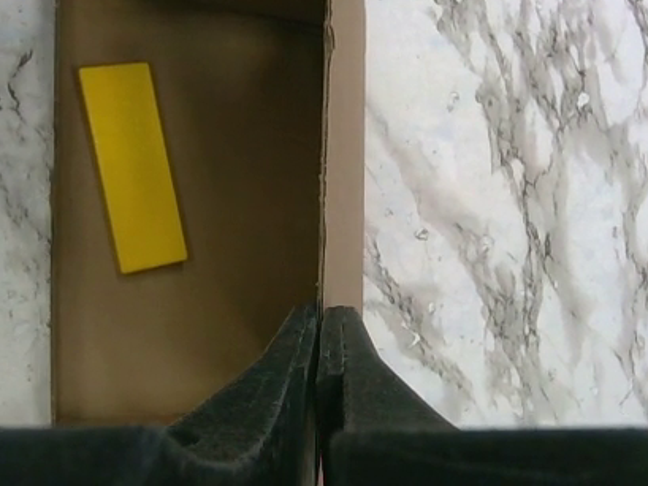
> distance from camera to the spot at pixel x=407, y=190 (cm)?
34.2 centimeters
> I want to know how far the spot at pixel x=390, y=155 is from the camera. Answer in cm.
33.8 centimeters
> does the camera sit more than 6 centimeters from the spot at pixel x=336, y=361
yes
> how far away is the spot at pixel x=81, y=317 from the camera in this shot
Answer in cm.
27.5 centimeters
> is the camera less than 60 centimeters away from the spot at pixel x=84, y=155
yes
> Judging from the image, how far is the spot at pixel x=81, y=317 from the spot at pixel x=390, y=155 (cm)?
17.4 centimeters
